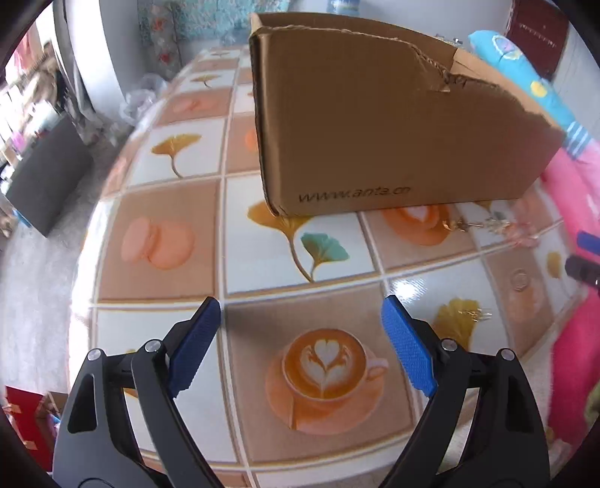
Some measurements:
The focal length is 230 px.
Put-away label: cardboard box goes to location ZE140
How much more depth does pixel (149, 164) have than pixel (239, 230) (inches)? Approximately 1.1 inches.
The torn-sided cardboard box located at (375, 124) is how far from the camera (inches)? It's 3.7 inches away.
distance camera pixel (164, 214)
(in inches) 5.8 inches, roughly.
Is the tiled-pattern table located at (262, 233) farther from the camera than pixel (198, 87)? Nope.
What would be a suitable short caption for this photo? An open cardboard box on a patterned tabletop, seen from above a gripper.
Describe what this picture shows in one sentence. A gripper with blue pads reaches over a table covered in a checked pattern of coffee cups, macarons and leaves, with an open brown cardboard box standing on it.
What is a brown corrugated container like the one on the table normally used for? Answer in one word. Packaging
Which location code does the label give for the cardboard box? The label gives location ZE140.
